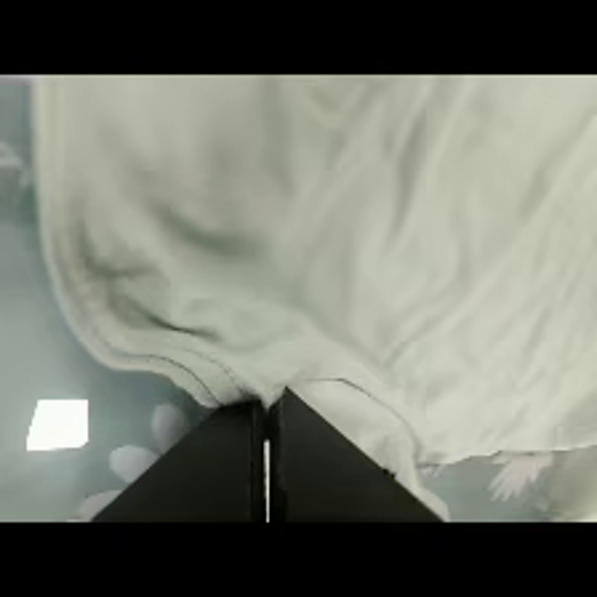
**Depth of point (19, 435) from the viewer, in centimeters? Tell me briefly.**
The z-distance from the camera to point (19, 435) is 19.6 centimeters.

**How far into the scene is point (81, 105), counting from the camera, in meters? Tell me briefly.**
The camera sees point (81, 105) at a depth of 0.159 meters.

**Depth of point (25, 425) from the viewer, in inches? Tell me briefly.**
Relative to the camera, point (25, 425) sits at a depth of 7.7 inches.

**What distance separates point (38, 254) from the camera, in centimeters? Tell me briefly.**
The camera is separated from point (38, 254) by 17.2 centimeters.

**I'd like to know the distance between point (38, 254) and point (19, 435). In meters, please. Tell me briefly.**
The actual distance between point (38, 254) and point (19, 435) is close to 0.061 meters.

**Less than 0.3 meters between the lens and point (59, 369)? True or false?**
True

